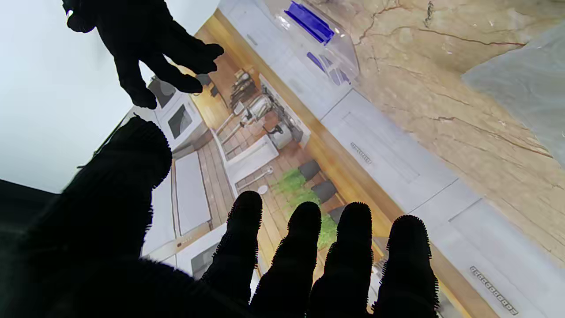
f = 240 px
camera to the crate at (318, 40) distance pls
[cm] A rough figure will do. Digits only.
45

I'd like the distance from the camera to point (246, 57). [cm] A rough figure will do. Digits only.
97

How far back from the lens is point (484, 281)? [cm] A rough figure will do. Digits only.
39

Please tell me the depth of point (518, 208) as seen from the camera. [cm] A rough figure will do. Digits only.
34

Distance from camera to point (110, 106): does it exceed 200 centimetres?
no

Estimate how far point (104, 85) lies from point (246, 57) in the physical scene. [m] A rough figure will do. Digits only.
0.84

